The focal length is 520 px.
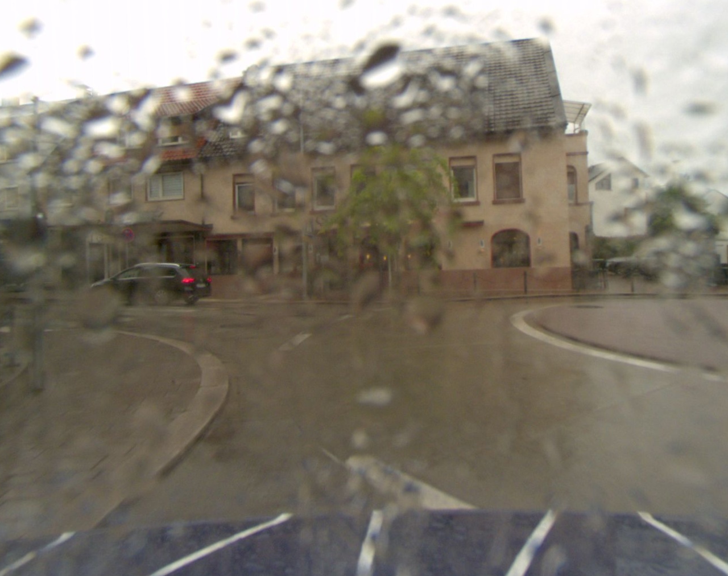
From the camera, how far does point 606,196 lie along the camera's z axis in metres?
42.9

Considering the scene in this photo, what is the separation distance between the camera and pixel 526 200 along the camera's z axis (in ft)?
68.1

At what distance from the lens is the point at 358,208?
18314 mm

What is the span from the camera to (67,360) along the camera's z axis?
339 inches

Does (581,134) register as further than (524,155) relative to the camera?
Yes

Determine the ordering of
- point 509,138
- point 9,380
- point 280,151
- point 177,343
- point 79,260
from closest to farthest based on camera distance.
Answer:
point 9,380
point 177,343
point 509,138
point 280,151
point 79,260

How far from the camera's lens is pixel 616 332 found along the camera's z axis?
9.01m

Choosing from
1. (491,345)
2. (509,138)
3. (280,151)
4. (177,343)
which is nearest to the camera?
(491,345)

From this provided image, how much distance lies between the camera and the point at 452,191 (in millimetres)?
21708

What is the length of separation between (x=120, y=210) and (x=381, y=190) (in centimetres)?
1611

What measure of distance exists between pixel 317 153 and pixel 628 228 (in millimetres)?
32345

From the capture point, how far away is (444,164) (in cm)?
1765

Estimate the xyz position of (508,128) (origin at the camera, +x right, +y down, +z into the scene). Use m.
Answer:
(5.89, -6.52, 20.48)

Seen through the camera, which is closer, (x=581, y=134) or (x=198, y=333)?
(x=198, y=333)

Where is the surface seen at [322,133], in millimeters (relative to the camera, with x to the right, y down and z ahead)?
(-1884, -7119, 23414)

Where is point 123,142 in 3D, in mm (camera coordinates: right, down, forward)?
(-12460, -7579, 26764)

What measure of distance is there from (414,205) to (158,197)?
13.8 m

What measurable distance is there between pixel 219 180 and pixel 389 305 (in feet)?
41.0

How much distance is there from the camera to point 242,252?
2412 centimetres

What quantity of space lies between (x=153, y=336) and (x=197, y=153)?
1555 centimetres

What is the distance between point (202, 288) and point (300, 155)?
26.5ft

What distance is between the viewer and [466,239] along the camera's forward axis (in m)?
21.5

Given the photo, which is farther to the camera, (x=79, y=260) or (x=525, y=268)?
(x=79, y=260)
